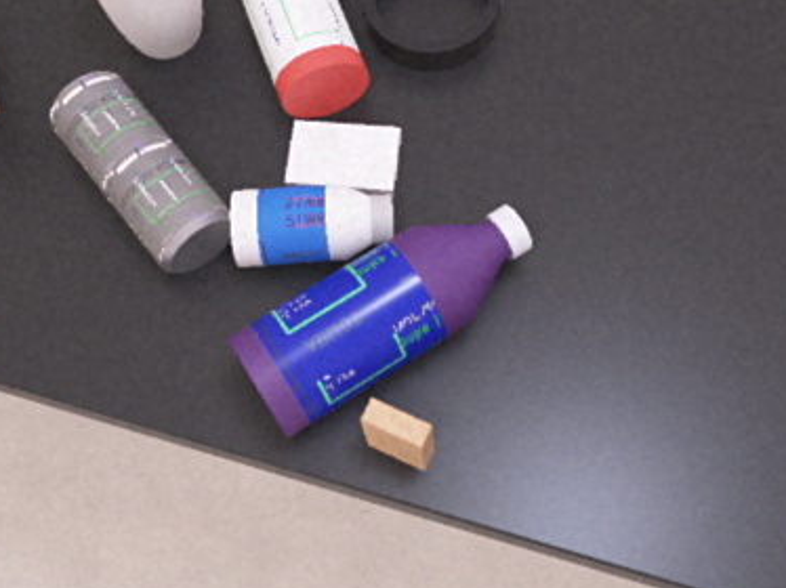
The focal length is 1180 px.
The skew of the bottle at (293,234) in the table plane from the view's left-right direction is 3°.
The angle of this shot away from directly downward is 21°.
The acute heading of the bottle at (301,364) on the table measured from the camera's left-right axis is 33°.
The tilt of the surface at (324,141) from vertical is 90°.
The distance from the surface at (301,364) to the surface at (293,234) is 0.09 meters.
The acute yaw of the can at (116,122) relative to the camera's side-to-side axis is 51°.
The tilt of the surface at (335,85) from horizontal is 90°.
